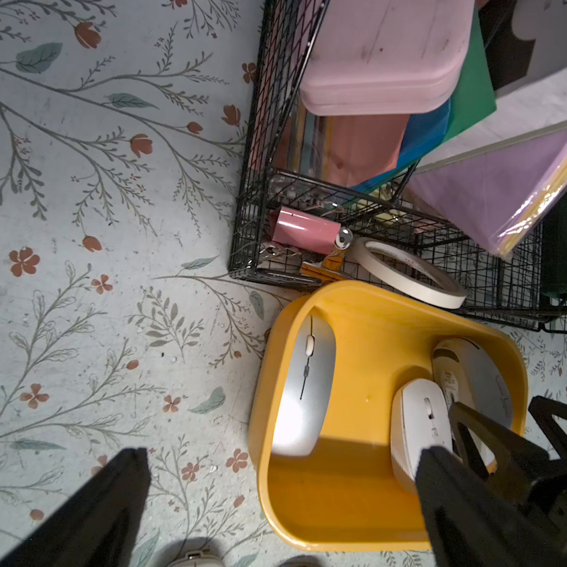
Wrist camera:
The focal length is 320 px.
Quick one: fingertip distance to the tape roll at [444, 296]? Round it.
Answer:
17 centimetres.
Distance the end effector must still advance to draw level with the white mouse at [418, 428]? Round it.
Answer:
14 centimetres.
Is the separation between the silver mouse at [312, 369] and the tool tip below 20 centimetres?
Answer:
Yes.
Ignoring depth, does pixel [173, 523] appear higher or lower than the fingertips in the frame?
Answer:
Lower.
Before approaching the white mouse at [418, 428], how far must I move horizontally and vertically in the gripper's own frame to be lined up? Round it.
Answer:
Right by 13 centimetres, then down by 15 centimetres.
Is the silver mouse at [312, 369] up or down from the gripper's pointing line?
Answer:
Down.
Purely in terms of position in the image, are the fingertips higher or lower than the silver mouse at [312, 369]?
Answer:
Lower.
